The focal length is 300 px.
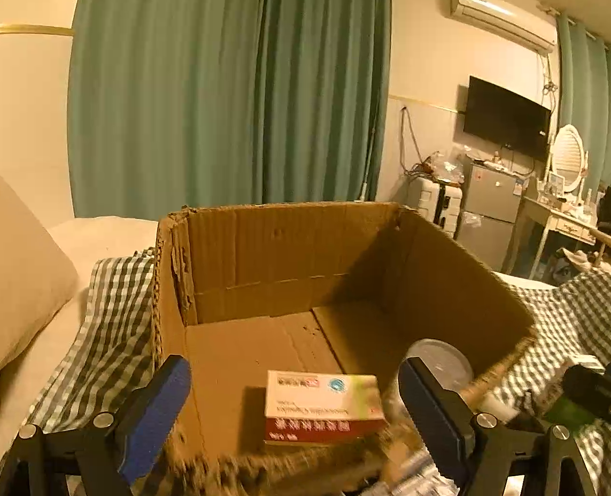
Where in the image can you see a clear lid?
[443,364]

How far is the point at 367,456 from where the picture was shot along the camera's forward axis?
9.8cm

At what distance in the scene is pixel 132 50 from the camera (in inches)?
29.37

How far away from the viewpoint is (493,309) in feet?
0.736

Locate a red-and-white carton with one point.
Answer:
(322, 407)

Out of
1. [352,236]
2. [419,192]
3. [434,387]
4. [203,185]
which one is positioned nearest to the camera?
[434,387]

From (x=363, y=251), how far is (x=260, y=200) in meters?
1.966

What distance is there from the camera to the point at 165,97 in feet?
3.317

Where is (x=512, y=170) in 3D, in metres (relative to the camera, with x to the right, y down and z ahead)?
(1.522, -0.612, 1.755)

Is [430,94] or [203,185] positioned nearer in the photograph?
[203,185]

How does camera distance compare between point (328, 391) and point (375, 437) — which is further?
point (328, 391)

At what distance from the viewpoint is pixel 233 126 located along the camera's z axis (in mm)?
1784

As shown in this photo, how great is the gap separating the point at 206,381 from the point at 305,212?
0.196 m

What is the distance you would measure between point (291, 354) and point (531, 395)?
0.991ft

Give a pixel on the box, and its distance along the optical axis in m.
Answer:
(277, 258), 0.315 m

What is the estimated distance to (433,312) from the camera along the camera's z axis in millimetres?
306

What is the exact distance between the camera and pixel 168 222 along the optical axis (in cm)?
23.1

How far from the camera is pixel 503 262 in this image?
1691mm

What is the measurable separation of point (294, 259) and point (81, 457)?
287mm

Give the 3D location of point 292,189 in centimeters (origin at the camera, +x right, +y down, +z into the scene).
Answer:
(-9.3, -44.6, 223.1)
